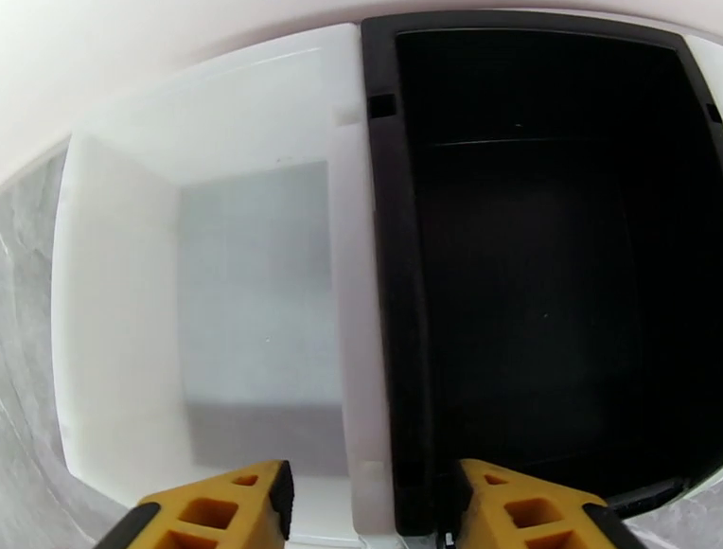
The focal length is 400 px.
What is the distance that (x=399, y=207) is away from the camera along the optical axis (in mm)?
89

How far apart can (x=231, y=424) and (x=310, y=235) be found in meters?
0.097

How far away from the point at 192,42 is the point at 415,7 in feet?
0.455

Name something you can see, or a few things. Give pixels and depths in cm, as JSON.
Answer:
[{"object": "white box", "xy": [253, 301], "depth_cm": 17.6}, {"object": "black box", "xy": [546, 274], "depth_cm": 15.6}]

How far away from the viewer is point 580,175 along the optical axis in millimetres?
158

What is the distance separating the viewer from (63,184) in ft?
0.392

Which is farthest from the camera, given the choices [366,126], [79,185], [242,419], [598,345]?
[242,419]

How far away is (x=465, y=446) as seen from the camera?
152 mm

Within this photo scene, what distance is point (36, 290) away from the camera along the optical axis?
0.213 metres

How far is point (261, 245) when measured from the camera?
17.8 centimetres

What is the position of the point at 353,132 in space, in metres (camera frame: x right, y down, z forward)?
(-0.002, -0.036, 0.096)

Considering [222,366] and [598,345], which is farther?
[222,366]

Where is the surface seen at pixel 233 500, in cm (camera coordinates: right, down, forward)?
(-2.6, 4.5, 6.6)

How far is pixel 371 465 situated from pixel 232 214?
13.8cm

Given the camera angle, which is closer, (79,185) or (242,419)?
(79,185)

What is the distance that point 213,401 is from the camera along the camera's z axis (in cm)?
17.4

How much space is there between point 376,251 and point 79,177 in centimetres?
12.4

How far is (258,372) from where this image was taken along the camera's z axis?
0.172 m
